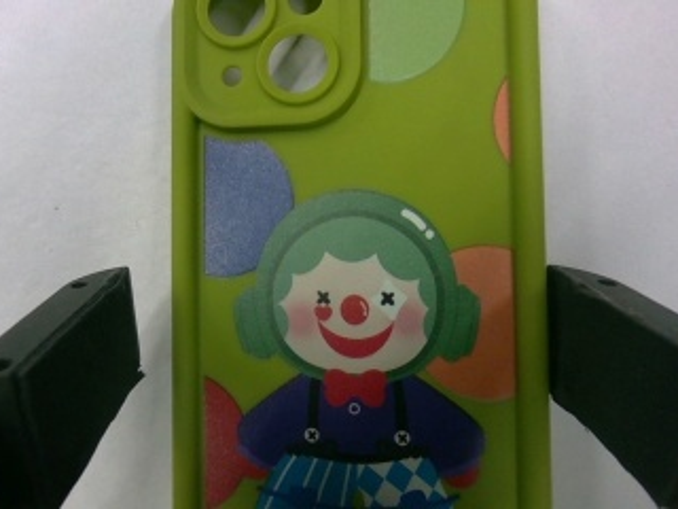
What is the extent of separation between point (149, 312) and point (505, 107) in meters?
0.093

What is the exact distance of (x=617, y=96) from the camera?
10.8 cm

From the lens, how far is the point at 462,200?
3.80 inches

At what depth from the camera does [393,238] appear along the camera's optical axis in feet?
0.314

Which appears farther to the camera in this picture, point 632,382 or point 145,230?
point 145,230

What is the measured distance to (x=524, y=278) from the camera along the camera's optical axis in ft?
0.277

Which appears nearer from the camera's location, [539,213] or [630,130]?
[539,213]

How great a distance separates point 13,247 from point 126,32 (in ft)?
0.204

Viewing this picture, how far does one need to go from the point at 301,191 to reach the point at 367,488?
0.062 metres

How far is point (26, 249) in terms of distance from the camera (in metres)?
0.111

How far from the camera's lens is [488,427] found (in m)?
0.093

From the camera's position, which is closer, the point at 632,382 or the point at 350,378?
the point at 632,382

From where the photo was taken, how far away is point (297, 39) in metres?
0.102

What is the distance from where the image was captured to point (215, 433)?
9.6 cm

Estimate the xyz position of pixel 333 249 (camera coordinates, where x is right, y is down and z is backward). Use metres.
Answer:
(-0.001, -0.001, -0.096)

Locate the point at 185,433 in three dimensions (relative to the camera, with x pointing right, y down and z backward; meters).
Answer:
(-0.033, 0.038, -0.095)

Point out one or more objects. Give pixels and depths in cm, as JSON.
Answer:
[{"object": "lime-green phone case", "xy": [359, 213], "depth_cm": 9.7}]

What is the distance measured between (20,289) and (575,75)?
144 millimetres
